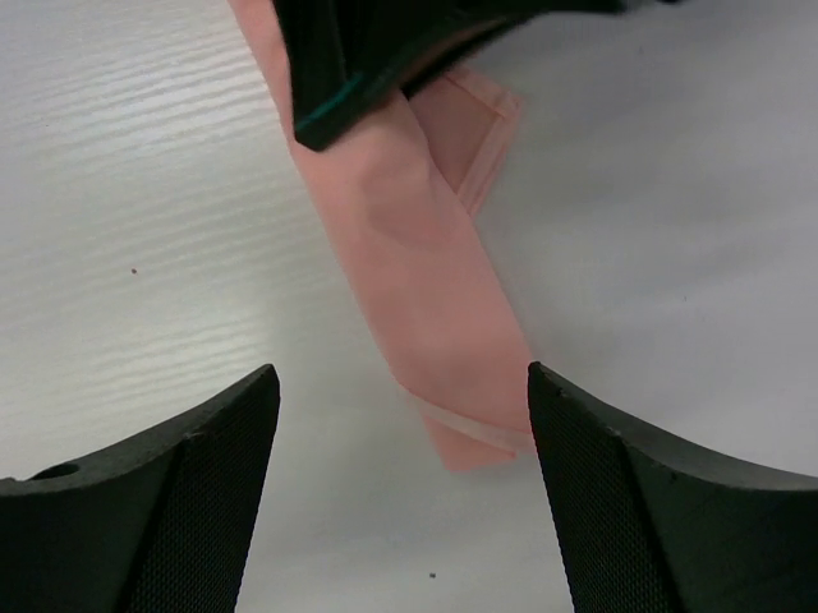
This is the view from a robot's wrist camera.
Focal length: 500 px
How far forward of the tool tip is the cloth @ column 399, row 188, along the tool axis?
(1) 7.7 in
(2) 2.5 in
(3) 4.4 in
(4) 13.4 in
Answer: 2
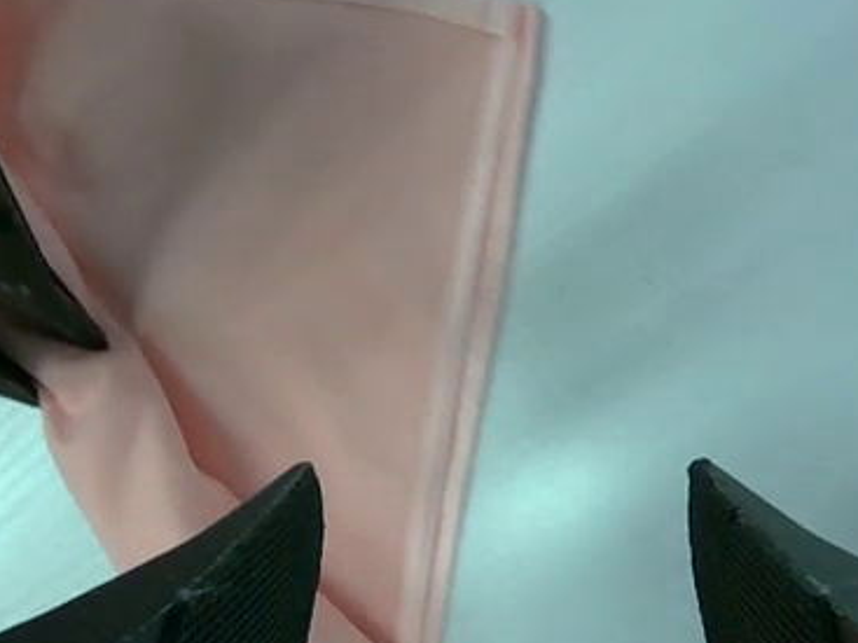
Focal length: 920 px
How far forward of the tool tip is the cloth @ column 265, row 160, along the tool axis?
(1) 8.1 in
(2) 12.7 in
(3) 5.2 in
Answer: 3
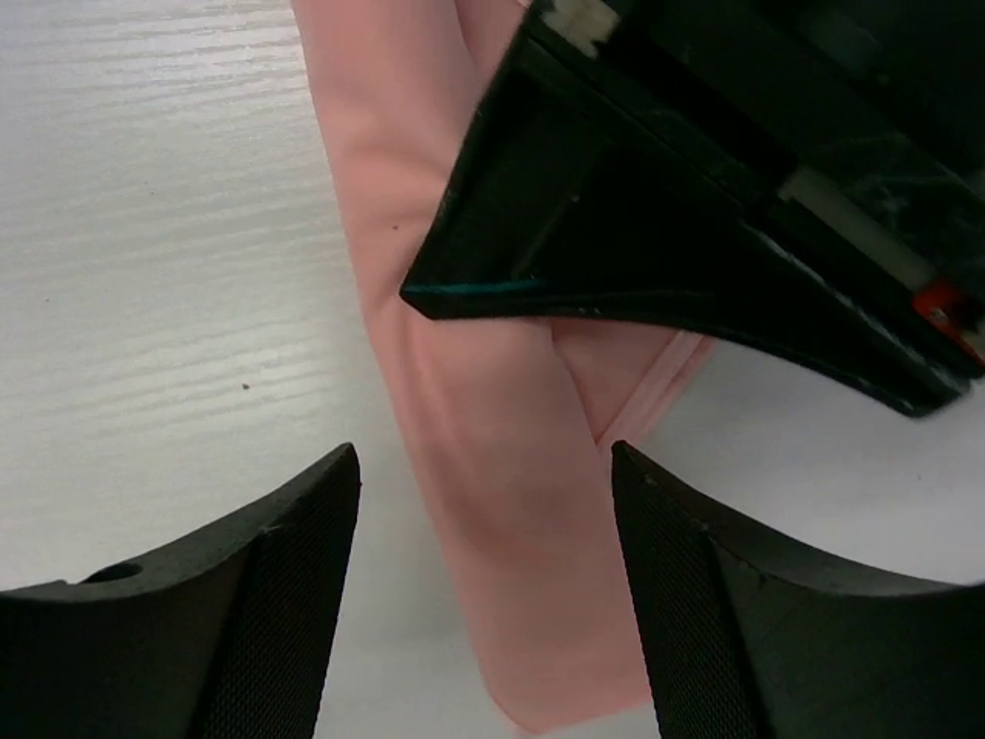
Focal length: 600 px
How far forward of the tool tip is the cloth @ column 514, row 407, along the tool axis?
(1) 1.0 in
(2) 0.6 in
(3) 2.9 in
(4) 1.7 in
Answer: 1
